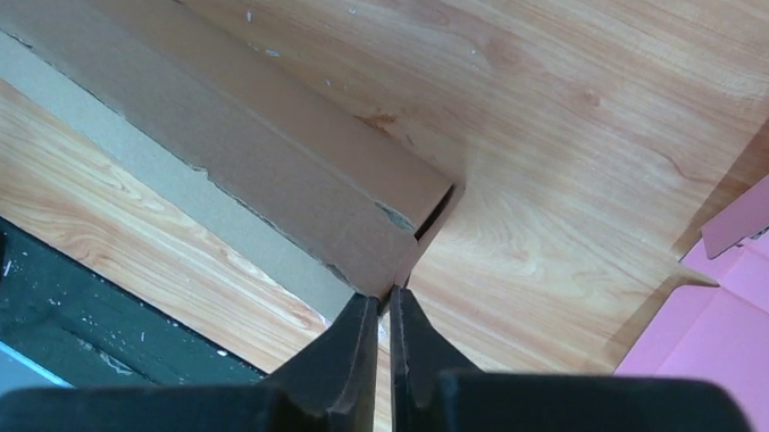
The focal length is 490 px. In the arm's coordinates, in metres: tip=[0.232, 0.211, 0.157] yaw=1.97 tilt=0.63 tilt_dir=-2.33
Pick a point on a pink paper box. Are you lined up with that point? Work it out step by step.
Pink paper box: at (763, 333)
Where the gripper would land, going straight down: (446, 198)
Gap right in the picture ~ 0.169 m
Gap up in the picture ~ -0.064 m
Picture right, in the arm's axes = (cos(yaw), sin(yaw)) = (cos(1.97), sin(1.97)) = (-0.389, 0.921)
Picture up, in the arm's axes = (-sin(yaw), cos(yaw)) = (-0.921, -0.389)
Move = gap right * picture right + gap up * picture up = 0.169 * (-0.389, 0.921) + (-0.064) * (-0.921, -0.389) = (-0.007, 0.181) m
Target = tip + move = (0.232, 0.211) + (-0.007, 0.181) = (0.225, 0.392) m
Distance to move = sqrt((-0.007)**2 + 0.181**2) = 0.181 m
Lined up (within 0.02 m)? 0.181 >= 0.02, so no
